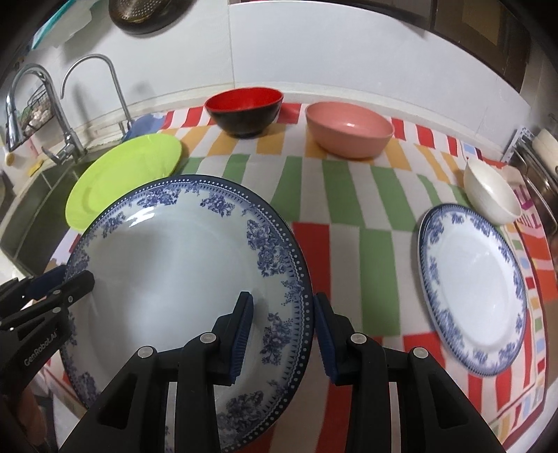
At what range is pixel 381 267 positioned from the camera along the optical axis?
17.2 cm

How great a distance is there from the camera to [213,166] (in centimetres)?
25.0

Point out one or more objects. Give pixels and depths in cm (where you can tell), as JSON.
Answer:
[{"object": "striped mat", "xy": [348, 194], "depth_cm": 22.1}, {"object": "green plate", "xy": [122, 177], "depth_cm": 24.1}, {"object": "pink bowl", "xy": [348, 128]}, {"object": "white bowl", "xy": [492, 192]}, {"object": "metal dish rack", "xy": [537, 163]}, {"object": "large blue-and-white floral plate", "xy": [174, 272], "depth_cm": 14.0}]

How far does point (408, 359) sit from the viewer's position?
6.3cm

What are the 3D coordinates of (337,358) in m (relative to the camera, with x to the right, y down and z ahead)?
(0.020, 0.044, 0.070)

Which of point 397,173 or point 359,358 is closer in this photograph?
point 359,358

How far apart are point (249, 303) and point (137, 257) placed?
0.346 ft

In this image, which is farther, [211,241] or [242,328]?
[211,241]

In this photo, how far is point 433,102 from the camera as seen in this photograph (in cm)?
28.5

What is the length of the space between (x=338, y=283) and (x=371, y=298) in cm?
3.0

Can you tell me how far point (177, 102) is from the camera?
34.2cm

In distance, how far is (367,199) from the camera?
8.59 inches

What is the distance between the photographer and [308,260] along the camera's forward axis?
0.18m

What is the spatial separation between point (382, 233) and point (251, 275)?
137 millimetres

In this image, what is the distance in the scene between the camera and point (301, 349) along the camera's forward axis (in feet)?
0.31

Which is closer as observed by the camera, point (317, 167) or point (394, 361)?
point (394, 361)

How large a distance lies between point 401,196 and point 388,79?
25.7cm

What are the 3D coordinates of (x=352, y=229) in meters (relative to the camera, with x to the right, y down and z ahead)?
(0.066, -0.009, 0.195)
